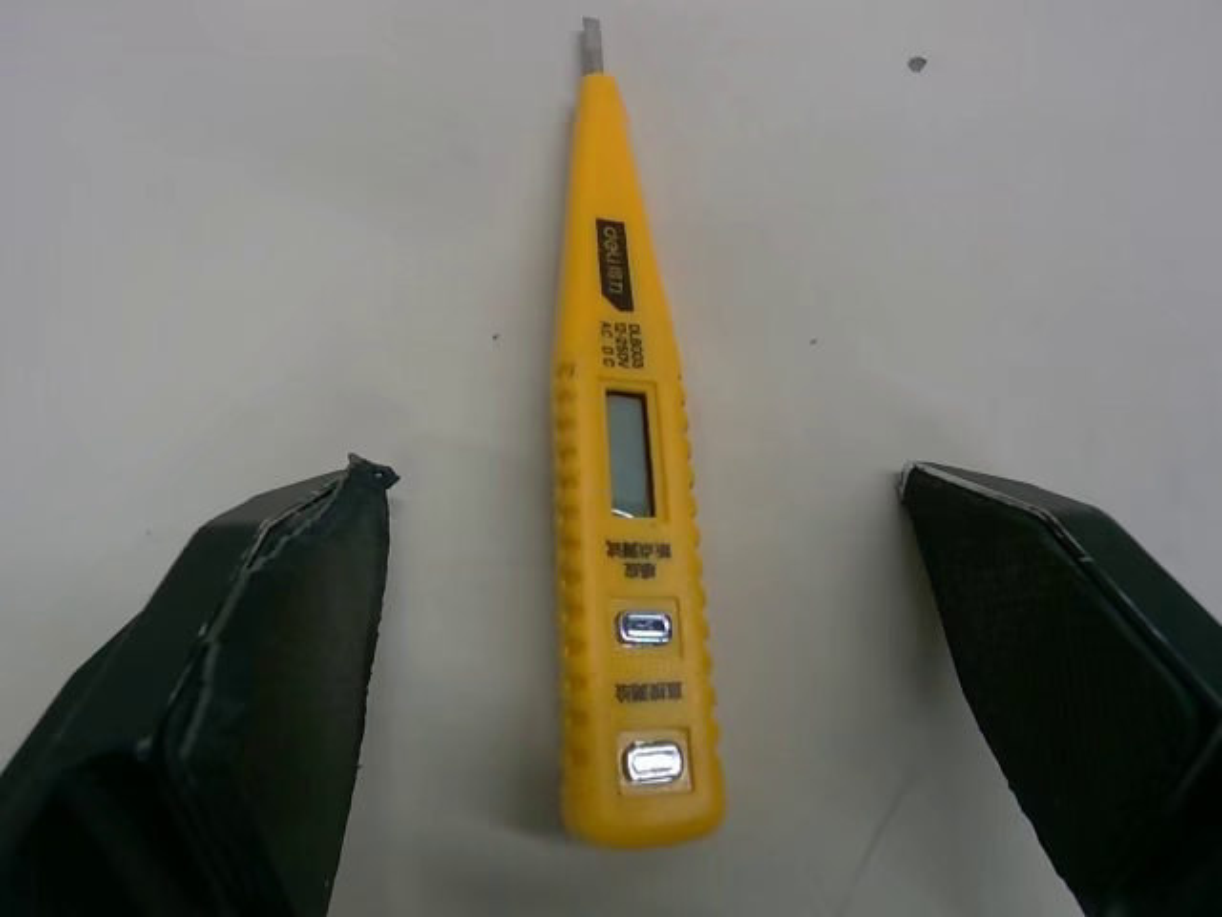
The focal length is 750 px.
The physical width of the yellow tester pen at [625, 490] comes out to 17 mm.
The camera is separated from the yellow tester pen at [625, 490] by 91 mm.
